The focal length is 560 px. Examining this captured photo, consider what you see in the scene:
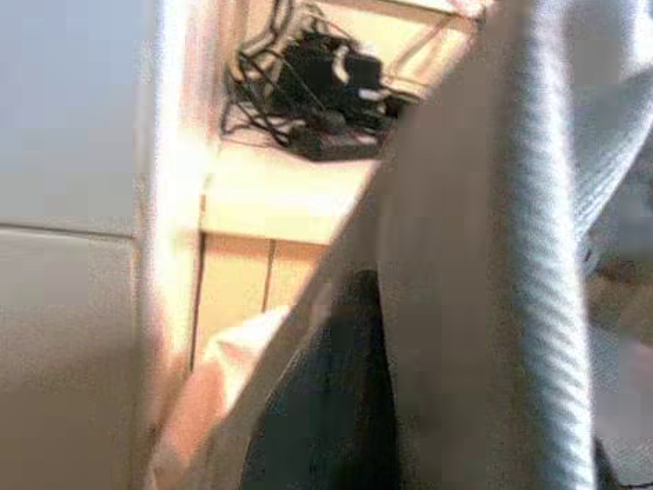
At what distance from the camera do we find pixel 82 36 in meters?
0.199

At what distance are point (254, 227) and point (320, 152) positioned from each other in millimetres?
186

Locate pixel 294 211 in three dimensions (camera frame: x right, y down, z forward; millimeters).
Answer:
(-28, -28, 495)

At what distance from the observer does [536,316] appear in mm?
60

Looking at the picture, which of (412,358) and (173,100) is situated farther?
(173,100)

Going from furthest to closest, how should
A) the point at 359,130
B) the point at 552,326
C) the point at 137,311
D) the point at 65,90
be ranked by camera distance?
1. the point at 359,130
2. the point at 137,311
3. the point at 65,90
4. the point at 552,326

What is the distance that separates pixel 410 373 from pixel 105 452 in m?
0.264

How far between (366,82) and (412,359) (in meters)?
0.793

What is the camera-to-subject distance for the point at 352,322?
7.1 cm

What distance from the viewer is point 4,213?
22.3 centimetres

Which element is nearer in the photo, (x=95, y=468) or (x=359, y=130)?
(x=95, y=468)

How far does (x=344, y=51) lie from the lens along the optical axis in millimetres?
810

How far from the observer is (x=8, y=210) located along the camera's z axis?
0.223 m

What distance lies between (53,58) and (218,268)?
1.046 ft

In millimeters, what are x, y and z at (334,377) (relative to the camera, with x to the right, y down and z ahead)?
(1, 16, 65)

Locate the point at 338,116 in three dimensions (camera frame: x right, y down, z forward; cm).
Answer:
(1.5, -15.1, 66.5)

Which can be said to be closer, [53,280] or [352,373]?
[352,373]

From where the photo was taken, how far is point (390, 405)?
6.6 centimetres

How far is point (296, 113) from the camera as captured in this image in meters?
0.684

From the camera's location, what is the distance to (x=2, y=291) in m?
0.237

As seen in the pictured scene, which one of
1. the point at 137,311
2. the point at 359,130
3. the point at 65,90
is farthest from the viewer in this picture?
the point at 359,130

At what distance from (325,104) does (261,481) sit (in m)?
0.723

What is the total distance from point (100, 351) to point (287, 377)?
21.1cm
